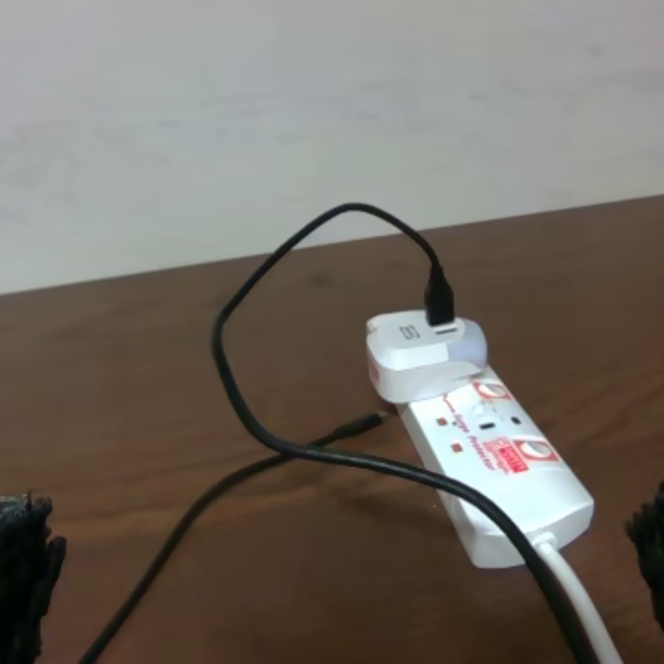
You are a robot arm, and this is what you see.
Q: How far away from the fingertips is the white adapter located at (410, 347)?
A: 251mm
Q: Left or right of the gripper: the socket located at (498, 454)?
A: right
Q: With 100mm more along my pointing direction, would I still be short of the socket located at (498, 454)? Write 1 for yes and 0 for no.
A: 1
